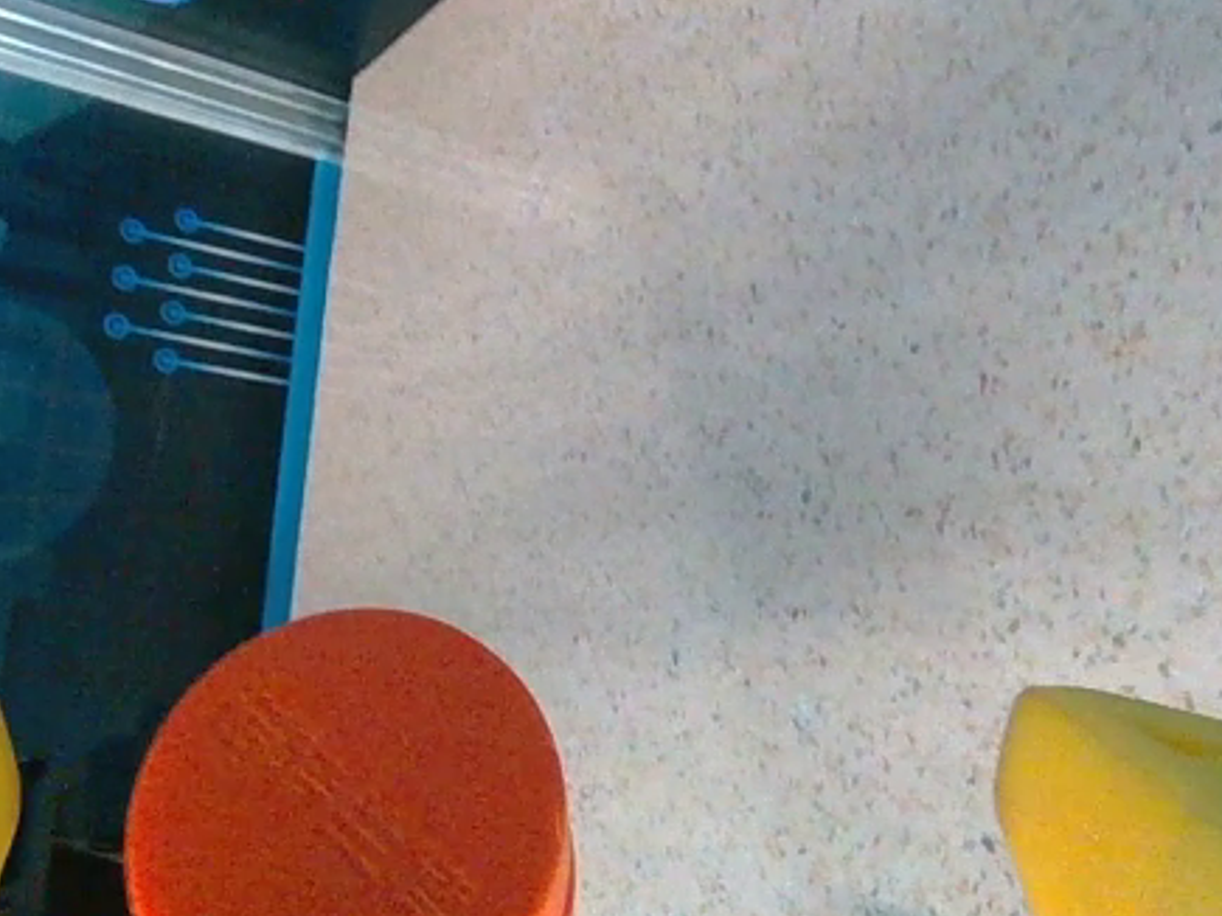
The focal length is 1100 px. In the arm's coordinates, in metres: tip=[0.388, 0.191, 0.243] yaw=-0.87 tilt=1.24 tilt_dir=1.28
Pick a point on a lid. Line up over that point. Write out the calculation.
Lid: at (349, 802)
Spot straight below the gripper: right of the picture
Error right in the picture: about -0.038 m
Error up in the picture: about -0.002 m
Picture right, in the arm's axes = (cos(yaw), sin(yaw)) = (cos(-0.87), sin(-0.87)) = (0.645, -0.764)
Picture up, in the arm's axes = (-sin(yaw), cos(yaw)) = (0.764, 0.645)
Move = error right * picture right + error up * picture up = -0.038 * (0.645, -0.764) + (-0.002) * (0.764, 0.645) = (-0.026, 0.028) m
Target = tip + move = (0.388, 0.191) + (-0.026, 0.028) = (0.362, 0.219) m
Distance to move = sqrt((-0.026)^2 + 0.028^2) = 0.038 m
Already lined up (within 0.02 m)? 0.038 >= 0.02, so no
